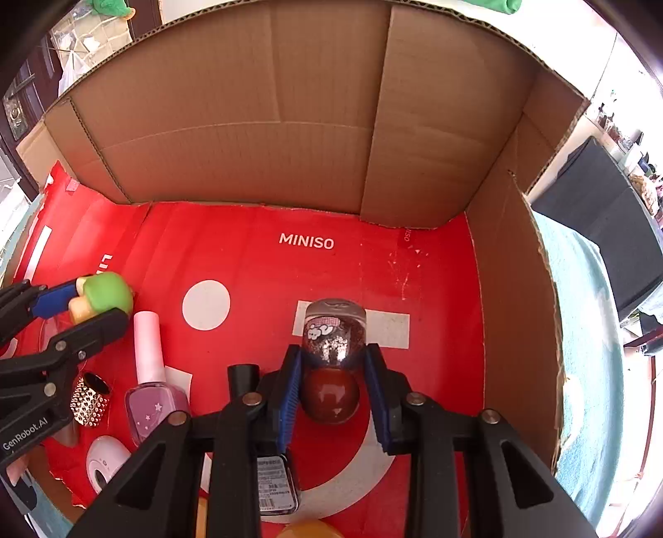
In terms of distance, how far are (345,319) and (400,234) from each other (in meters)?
0.08

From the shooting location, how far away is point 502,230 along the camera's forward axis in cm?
10.1

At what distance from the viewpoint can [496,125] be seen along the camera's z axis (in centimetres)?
8.2

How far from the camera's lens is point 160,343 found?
0.12 meters

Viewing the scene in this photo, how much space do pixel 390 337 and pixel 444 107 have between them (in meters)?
0.12

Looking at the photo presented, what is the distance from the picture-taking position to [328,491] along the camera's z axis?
99 millimetres

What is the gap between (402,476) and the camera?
0.334 ft

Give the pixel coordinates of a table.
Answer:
(588, 364)

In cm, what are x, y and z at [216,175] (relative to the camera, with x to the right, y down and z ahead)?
(-7.7, -7.5, 14.5)

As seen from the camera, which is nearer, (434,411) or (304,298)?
(434,411)

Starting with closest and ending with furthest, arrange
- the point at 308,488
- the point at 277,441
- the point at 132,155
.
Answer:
the point at 277,441
the point at 308,488
the point at 132,155

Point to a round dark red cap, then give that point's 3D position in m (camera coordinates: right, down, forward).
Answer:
(329, 395), at (-0.001, 0.044, 0.097)

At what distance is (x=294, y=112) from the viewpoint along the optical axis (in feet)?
0.33

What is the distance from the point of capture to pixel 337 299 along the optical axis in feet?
0.38

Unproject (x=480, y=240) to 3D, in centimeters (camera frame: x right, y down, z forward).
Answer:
(8.3, -2.6, 12.3)

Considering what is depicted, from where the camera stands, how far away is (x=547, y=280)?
0.07 m

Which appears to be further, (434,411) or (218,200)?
(218,200)

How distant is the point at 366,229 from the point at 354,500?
0.533 feet

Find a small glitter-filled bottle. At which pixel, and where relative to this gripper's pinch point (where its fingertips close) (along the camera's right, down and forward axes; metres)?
[333, 337], offset (0.000, -0.015, -0.024)

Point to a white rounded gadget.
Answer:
(105, 461)
